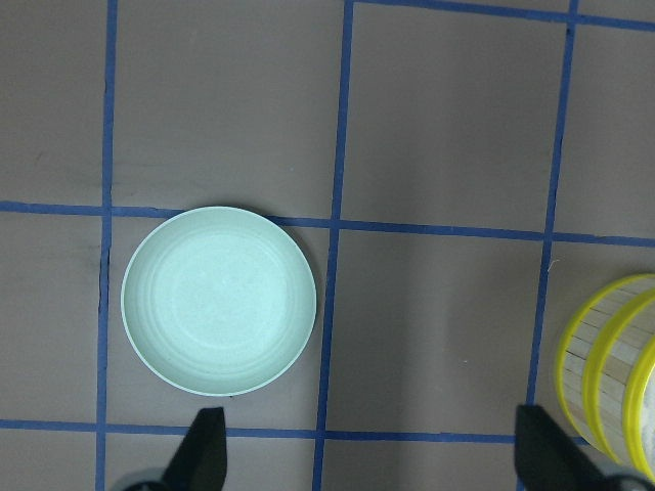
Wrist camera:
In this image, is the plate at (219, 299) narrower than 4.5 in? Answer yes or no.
no
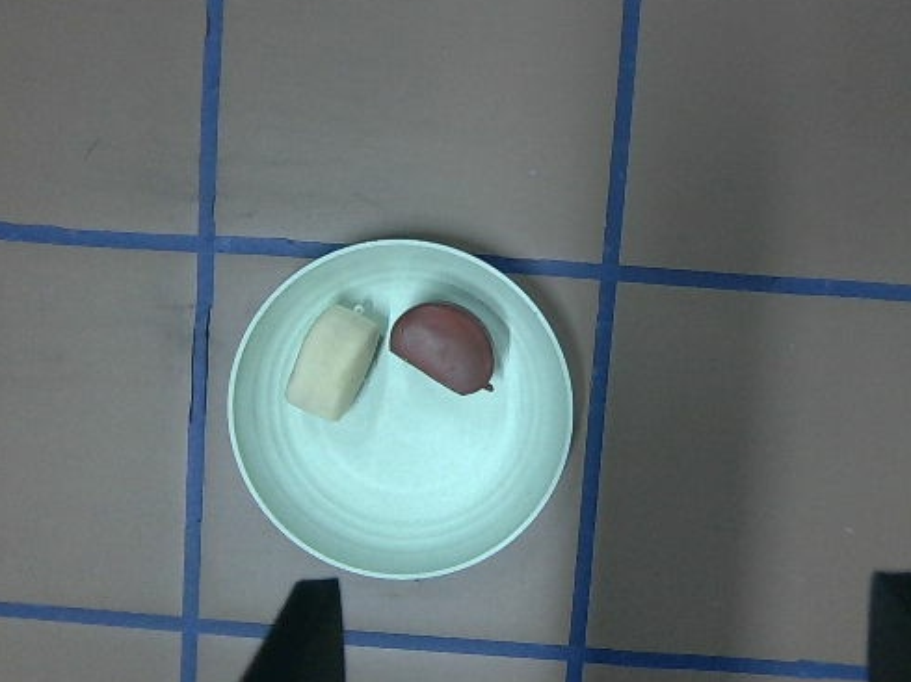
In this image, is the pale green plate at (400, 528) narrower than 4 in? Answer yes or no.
no
